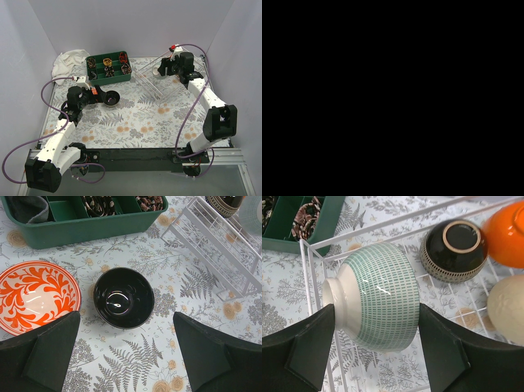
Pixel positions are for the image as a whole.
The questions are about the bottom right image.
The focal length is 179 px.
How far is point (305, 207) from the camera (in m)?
0.367
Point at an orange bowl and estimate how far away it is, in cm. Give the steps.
Position in the image: (505, 233)
Edges: (502, 207), (502, 264)
Apparent span = 264 − 207 = 57 px
True span ≈ 9.2 cm
Distance = focal length × true span ÷ apparent span = 179 × 9.2 ÷ 57 = 28.9 cm
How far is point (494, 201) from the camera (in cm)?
37.8
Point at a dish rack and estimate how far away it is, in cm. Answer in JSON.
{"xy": [306, 278], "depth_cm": 24.0}
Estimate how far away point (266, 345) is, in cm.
6.4
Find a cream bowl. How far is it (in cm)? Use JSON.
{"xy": [507, 308], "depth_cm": 23.1}
